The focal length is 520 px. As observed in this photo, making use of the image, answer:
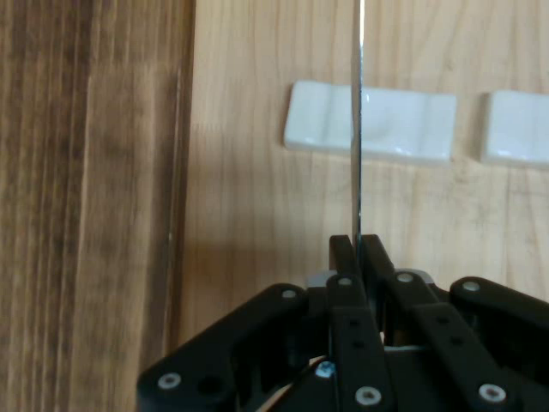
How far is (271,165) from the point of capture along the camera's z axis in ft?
1.144

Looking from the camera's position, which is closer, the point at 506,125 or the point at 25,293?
the point at 25,293

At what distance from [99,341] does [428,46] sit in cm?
26.4

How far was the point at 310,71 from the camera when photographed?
347 millimetres

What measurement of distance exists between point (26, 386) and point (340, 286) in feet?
0.640

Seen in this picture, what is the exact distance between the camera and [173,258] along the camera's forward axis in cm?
25.2

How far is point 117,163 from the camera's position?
25.8cm

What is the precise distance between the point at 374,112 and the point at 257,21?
10.5 cm

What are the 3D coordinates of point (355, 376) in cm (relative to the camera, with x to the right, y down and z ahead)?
(1.5, 3.2, 9.8)

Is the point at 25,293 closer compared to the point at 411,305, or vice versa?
the point at 411,305

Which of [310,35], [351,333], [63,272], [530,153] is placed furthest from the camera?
[310,35]

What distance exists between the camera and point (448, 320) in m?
0.118

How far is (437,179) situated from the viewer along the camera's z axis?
0.332 meters

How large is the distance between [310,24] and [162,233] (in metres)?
0.184

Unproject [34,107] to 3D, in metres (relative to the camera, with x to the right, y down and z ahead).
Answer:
(-0.123, -0.050, 0.269)

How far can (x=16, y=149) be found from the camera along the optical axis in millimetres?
270

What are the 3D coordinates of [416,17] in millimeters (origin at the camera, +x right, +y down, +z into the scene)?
(92, -122, 341)

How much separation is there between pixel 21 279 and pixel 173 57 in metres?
0.137

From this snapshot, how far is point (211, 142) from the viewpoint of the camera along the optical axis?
358 mm

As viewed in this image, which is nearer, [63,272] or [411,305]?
[411,305]

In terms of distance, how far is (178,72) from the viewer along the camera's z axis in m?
0.255

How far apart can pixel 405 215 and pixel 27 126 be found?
226 millimetres

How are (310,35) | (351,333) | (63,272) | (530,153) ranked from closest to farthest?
(351,333)
(63,272)
(530,153)
(310,35)
